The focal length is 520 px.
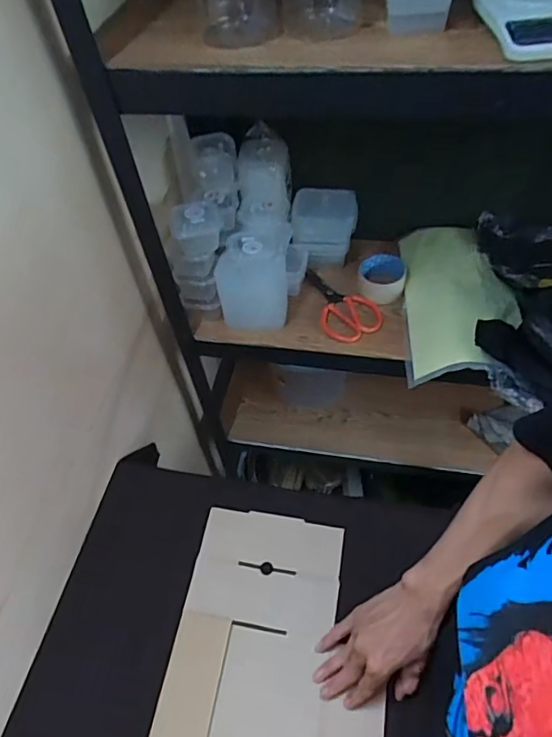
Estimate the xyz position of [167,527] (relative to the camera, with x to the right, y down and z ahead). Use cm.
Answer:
(-15.8, 23.1, 75.0)

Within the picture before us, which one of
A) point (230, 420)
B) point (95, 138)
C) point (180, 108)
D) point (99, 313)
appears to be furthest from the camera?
point (230, 420)

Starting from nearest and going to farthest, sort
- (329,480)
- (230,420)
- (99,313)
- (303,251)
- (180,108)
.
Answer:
(180,108)
(99,313)
(303,251)
(230,420)
(329,480)

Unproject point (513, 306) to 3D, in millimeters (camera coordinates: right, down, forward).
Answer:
(390, -102, 849)

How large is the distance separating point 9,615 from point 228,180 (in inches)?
28.54

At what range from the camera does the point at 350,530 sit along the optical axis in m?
0.742

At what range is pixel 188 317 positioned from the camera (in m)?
0.910

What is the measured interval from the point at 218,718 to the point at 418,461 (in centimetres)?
67.5

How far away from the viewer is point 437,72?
19.90 inches

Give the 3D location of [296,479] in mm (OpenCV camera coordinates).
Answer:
(57, 308, 1431)

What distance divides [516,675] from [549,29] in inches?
22.11

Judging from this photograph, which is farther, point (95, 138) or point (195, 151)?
point (195, 151)

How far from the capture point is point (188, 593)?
0.719 meters

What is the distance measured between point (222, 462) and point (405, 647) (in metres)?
0.853

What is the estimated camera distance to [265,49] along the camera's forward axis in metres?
0.561

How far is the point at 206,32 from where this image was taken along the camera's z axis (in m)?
0.605

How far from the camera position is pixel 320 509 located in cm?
76.7

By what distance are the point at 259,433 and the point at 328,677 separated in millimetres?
618

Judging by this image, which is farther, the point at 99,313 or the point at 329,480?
the point at 329,480

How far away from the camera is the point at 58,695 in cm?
64.7

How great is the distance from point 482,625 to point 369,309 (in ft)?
2.050

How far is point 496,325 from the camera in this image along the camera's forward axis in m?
0.781
